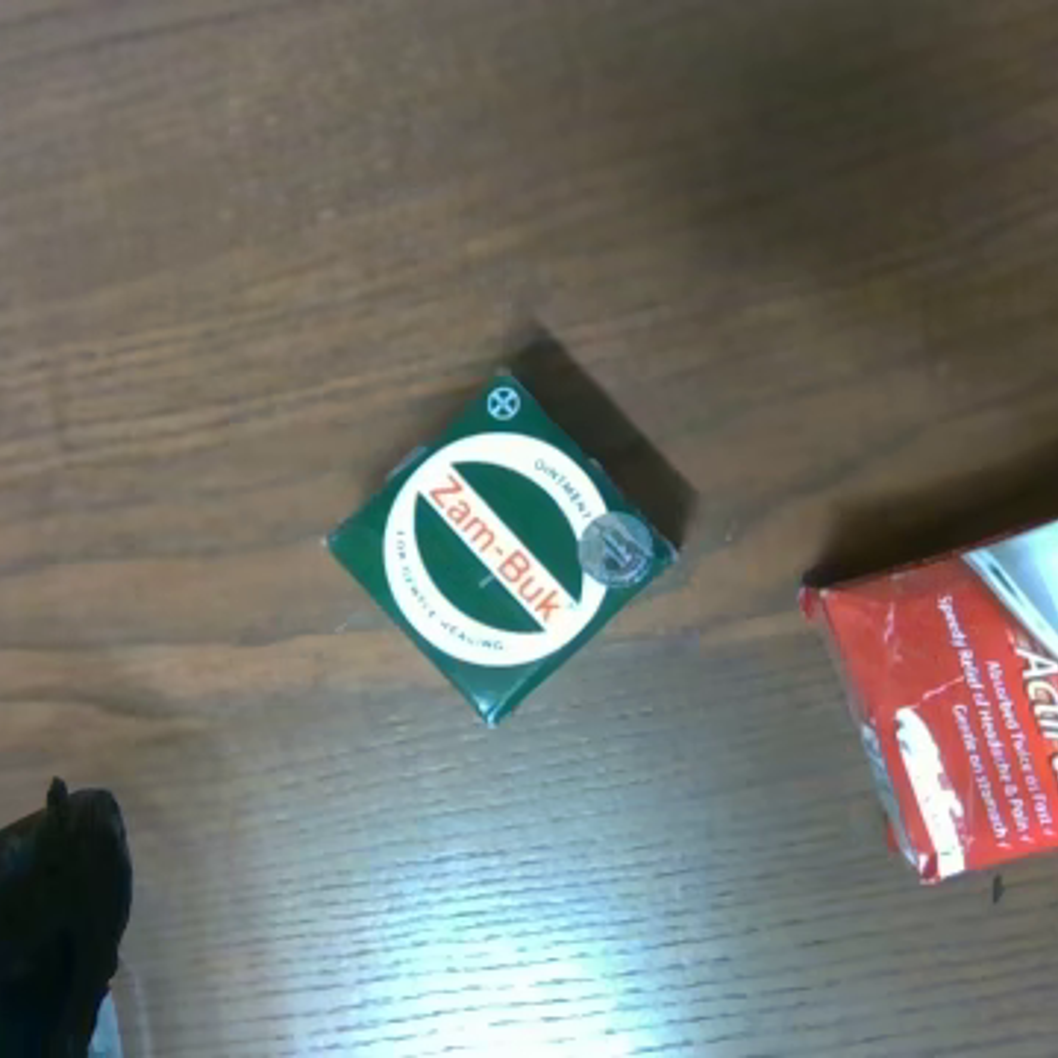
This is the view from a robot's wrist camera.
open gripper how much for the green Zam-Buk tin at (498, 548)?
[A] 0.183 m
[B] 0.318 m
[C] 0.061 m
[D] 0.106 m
C
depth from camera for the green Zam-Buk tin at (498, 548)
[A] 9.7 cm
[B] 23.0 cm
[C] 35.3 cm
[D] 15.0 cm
B
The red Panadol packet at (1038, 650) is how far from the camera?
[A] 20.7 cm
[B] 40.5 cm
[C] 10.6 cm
A
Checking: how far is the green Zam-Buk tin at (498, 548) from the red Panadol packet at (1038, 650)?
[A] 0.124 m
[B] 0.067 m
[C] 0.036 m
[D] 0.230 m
A
